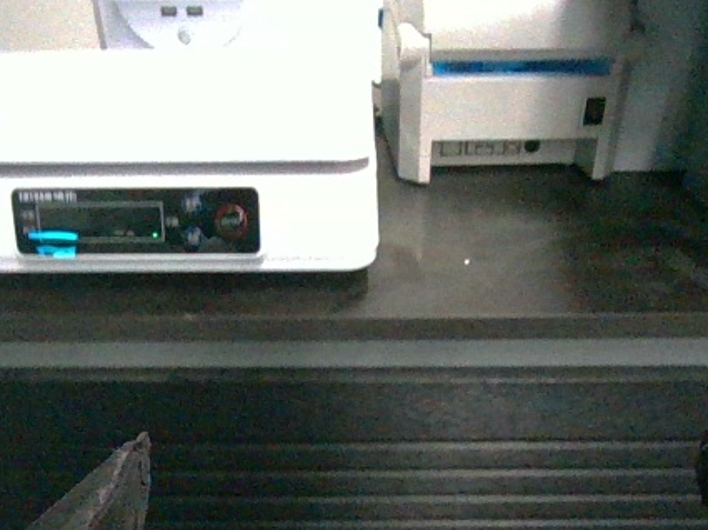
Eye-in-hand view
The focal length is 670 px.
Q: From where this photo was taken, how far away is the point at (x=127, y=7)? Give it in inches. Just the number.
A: 25.0
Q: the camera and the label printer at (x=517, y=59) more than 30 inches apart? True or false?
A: false
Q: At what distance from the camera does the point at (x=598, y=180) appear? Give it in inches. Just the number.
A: 21.4
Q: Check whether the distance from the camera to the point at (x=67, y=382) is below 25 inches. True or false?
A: true
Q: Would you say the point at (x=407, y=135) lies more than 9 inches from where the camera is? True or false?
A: true
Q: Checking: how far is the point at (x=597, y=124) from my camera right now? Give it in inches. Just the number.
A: 20.4
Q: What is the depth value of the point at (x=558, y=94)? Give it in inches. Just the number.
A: 20.0
